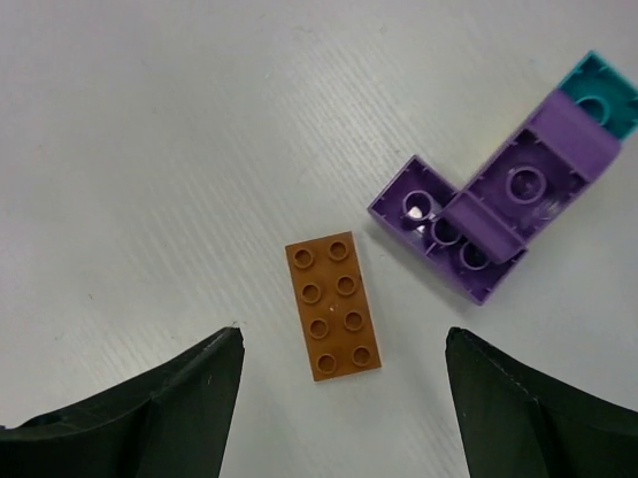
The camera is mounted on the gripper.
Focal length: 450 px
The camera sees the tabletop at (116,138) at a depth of 22 centimeters.
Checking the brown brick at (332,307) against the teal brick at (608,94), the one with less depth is the teal brick.
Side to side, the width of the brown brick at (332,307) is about 3 centimeters.
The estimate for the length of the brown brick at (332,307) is 6 centimeters.
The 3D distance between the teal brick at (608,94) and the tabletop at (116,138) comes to 21 centimeters.
